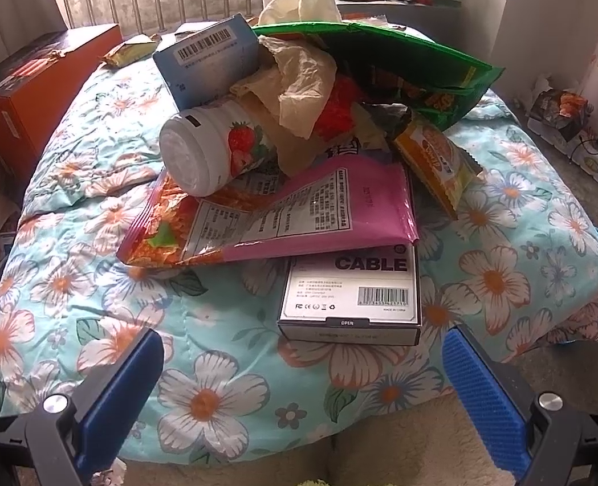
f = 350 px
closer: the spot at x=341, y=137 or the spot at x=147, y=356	spot at x=147, y=356
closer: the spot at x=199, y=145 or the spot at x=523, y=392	spot at x=523, y=392
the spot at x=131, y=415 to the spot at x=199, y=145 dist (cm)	17.6
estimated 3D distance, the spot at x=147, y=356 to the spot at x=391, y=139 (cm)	22.8
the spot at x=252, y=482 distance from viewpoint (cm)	19.0
